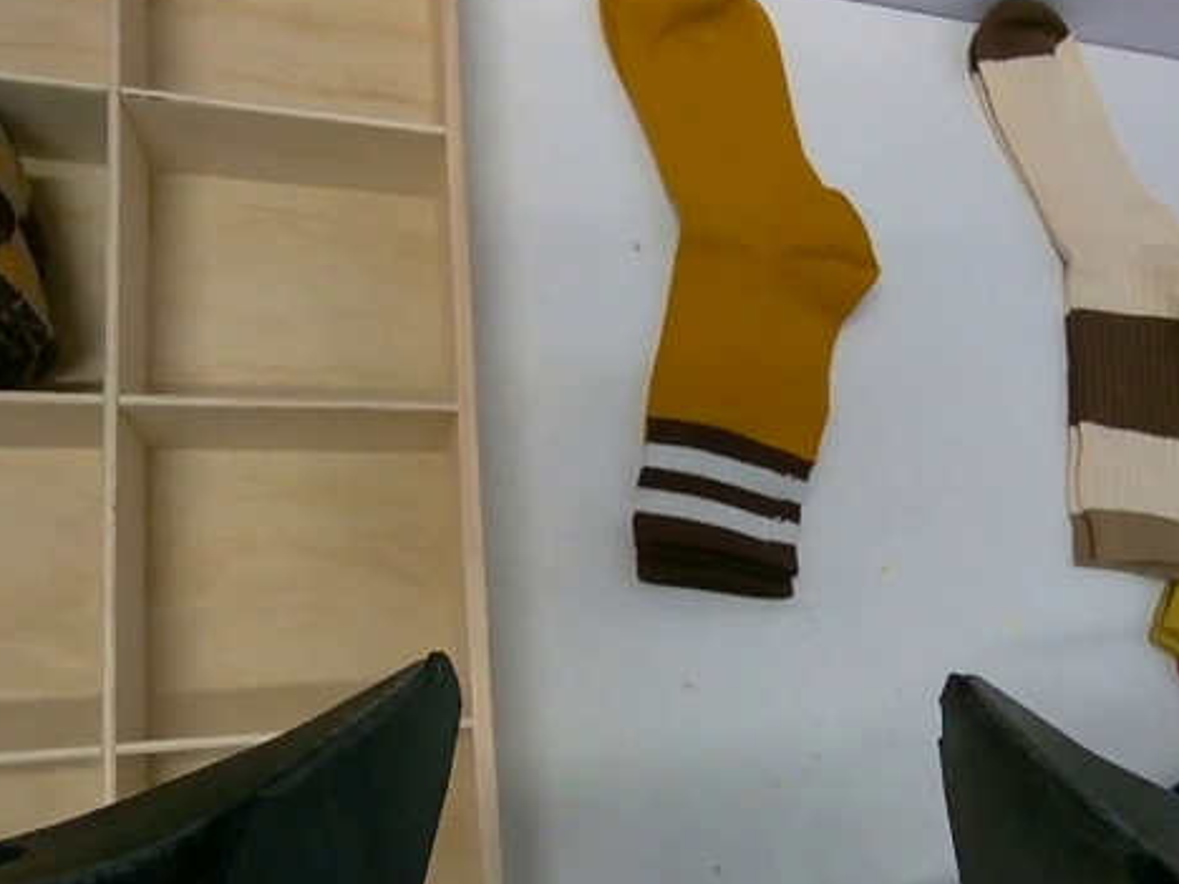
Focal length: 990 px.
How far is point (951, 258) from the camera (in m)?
0.497
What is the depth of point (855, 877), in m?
0.421
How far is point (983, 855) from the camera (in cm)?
12.5
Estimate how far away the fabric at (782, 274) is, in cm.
46.6
